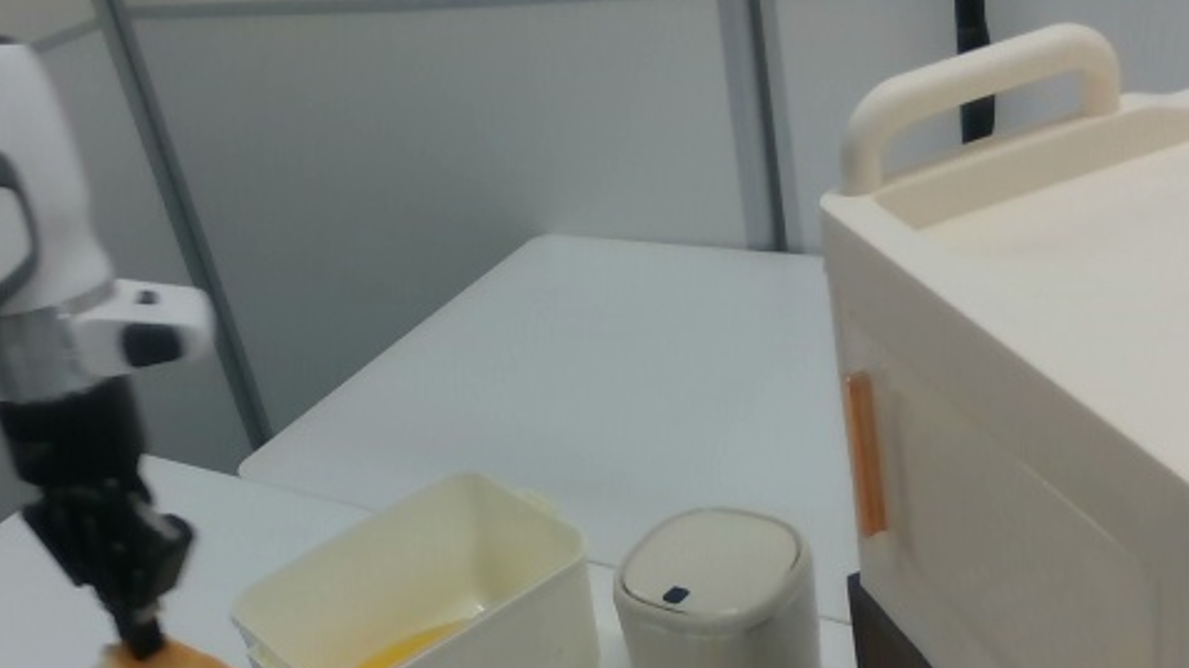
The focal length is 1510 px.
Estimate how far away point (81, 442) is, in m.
0.816
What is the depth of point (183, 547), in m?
0.854
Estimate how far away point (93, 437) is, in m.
0.818
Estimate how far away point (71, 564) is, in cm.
89.9
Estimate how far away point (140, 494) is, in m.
0.847
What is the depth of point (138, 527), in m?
0.860
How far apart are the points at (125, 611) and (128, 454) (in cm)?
10.6
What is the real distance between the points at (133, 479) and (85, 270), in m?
0.121
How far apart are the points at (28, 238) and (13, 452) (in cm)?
14.4
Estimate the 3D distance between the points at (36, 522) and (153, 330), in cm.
17.2
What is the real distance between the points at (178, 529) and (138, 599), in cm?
5.5
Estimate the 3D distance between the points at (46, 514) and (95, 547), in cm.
6.0
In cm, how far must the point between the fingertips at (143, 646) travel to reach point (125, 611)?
3.6
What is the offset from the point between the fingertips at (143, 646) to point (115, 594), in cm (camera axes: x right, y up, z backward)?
-0.8, 3.3, 3.4
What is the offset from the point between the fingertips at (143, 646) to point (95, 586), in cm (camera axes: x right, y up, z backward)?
-2.3, 3.7, 2.4
